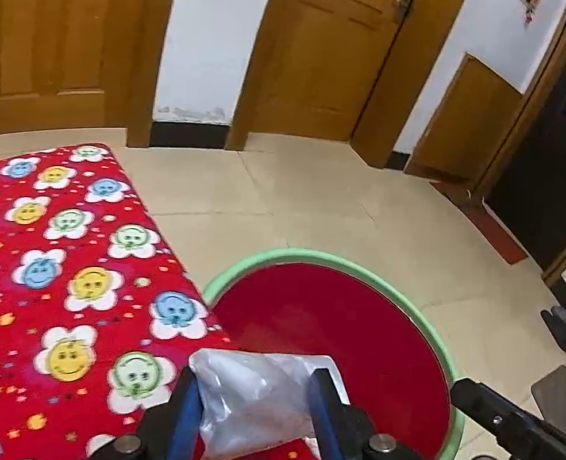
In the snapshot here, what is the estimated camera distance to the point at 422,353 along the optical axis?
0.314 m

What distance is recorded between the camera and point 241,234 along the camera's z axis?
118.6 cm

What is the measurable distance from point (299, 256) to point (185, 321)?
154mm

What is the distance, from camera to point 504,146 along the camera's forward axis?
2111 mm

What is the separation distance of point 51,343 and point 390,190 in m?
1.870

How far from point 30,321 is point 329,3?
1.822 meters

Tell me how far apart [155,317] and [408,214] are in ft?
5.548

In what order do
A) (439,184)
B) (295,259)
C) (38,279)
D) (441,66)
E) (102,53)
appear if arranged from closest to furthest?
(38,279)
(295,259)
(102,53)
(441,66)
(439,184)

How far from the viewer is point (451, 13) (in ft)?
4.708

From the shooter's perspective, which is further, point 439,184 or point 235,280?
point 439,184

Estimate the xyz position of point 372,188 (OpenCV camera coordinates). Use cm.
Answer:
(46.0, -22.1, 179.4)

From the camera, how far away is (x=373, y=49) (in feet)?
5.795

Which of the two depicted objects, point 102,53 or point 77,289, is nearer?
point 77,289

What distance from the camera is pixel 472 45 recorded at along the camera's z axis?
160.6 centimetres

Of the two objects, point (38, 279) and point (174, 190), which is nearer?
point (38, 279)

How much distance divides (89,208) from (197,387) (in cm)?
21.5

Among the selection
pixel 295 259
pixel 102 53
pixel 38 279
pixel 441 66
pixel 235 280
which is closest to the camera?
pixel 38 279

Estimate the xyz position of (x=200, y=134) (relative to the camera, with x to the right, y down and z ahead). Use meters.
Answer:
(-0.358, -0.433, 1.506)

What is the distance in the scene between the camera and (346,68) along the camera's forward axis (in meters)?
1.802

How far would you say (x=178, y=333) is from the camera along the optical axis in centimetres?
19.6

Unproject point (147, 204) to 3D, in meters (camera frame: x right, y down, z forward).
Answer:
(-0.465, -0.097, 1.162)

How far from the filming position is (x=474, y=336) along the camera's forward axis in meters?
1.175

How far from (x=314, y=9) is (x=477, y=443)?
1.877 metres
